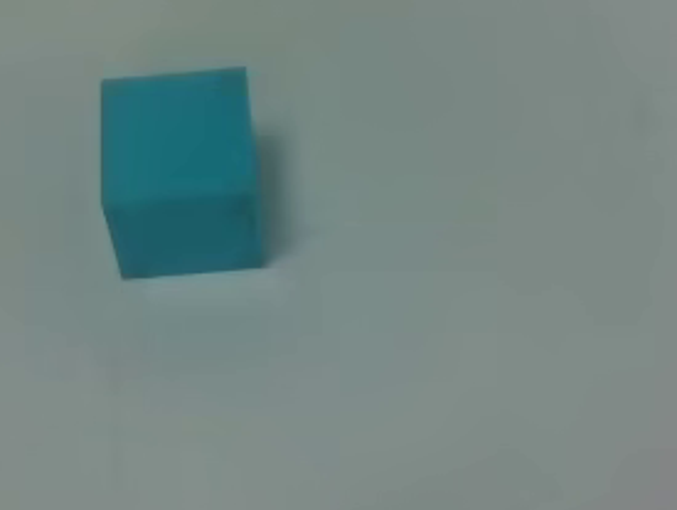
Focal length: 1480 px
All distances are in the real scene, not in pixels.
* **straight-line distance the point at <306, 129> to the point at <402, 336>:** 0.07m
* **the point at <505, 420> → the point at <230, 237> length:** 0.08m
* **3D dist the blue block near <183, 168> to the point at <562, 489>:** 0.12m
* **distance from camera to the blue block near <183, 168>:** 0.38m
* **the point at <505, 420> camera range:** 0.38m
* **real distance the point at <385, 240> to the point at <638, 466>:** 0.09m
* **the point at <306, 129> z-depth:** 0.43m
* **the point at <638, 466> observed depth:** 0.38m
